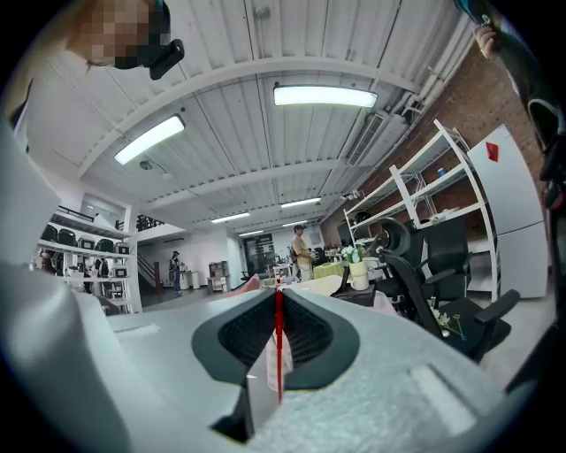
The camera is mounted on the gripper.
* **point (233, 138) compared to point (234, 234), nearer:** point (233, 138)
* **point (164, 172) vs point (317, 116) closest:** point (317, 116)
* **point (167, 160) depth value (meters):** 1.76
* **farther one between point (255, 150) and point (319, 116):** point (255, 150)
